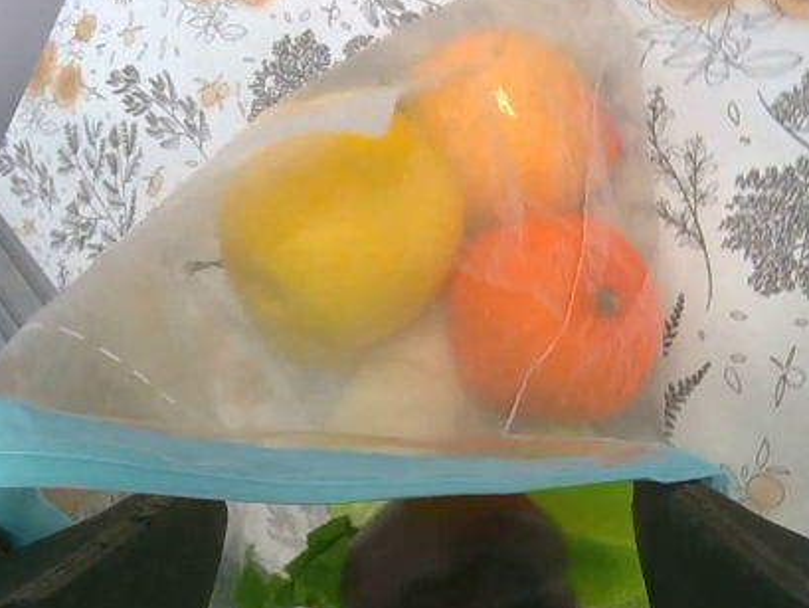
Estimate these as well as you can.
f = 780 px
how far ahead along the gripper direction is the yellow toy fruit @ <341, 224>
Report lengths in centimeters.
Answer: 11.5 centimetres
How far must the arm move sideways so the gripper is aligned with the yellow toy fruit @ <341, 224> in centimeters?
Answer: Left: 2.9 centimetres
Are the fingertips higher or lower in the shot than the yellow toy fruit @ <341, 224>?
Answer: Lower
